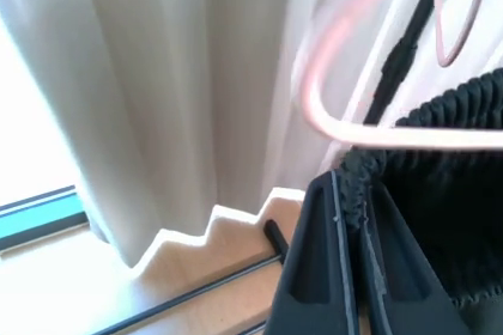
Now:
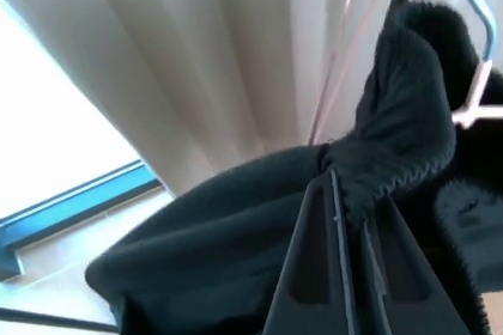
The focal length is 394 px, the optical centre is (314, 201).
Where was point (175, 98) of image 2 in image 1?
[129, 93]
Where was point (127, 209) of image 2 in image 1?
[32, 251]
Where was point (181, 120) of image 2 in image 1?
[130, 126]
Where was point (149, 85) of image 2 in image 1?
[100, 66]
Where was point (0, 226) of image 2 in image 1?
out of view
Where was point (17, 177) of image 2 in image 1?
out of view
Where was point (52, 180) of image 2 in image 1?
out of view
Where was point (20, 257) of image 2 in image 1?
out of view
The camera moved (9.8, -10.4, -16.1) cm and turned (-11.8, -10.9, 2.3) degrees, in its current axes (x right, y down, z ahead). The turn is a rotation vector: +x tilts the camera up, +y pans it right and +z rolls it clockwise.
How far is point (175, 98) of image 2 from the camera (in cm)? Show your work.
Match in image 1: (129, 93)
Lens distortion: small
With the camera's turn undone = (129, 93) rotated by (11.8, 10.9, -2.3) degrees = (198, 17)
Disparity in y = 17 − 98 = -81 px
Pixels from centre = 17 − 201 = -184 px
Depth = (focal length × move down − pixels from centre × move ahead) ÷ disparity = (394 × (-10.4) − (-184) × (-16.1)) ÷ (-81) = (-4097.6 − 2962.4) ÷ (-81) = -7060 ÷ (-81) = 87.2 cm
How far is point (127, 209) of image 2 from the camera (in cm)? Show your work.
Match in image 1: (32, 251)
Lens distortion: small
With the camera's turn undone = (32, 251) rotated by (11.8, 10.9, -2.3) degrees = (135, 177)
Disparity in y = 177 − 209 = -32 px
Pixels from centre = 177 − 201 = -24 px
Depth = (focal length × move down − pixels from centre × move ahead) ÷ disparity = (394 × (-10.4) − (-24) × (-16.1)) ÷ (-32) = (-4097.6 − 386.4) ÷ (-32) = -4484 ÷ (-32) = 140.1 cm
